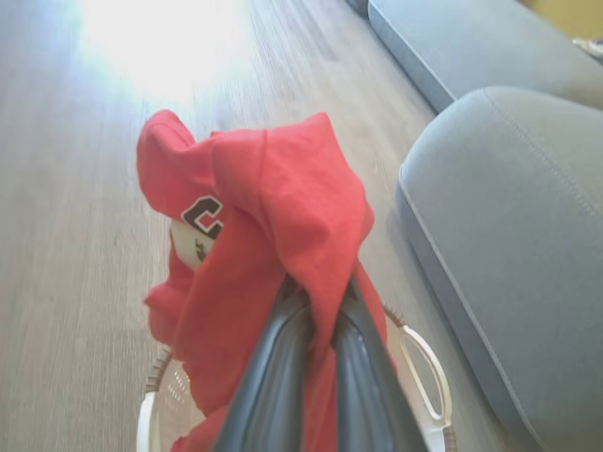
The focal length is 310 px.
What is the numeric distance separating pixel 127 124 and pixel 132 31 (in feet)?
1.356

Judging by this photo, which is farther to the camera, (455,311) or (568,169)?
(455,311)

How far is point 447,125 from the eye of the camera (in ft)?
1.646

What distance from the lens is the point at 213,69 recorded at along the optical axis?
2.870ft

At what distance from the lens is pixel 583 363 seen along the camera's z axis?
1.057 ft

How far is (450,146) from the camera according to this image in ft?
1.619

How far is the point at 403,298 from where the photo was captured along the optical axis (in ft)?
1.961

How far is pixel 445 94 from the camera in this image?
38.88 inches

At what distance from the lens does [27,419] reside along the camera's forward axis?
368 millimetres

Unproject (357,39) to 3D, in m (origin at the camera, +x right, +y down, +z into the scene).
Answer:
(0.246, -0.826, 1.315)

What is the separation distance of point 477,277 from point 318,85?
0.785 m

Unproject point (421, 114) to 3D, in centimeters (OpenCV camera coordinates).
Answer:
(43.6, -40.6, 107.8)

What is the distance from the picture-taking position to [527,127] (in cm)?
40.7

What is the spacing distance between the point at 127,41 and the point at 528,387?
1147mm

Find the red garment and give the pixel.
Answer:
(287, 188)

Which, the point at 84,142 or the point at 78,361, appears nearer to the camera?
the point at 78,361

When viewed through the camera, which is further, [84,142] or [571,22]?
[571,22]

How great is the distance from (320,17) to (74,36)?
96.6cm
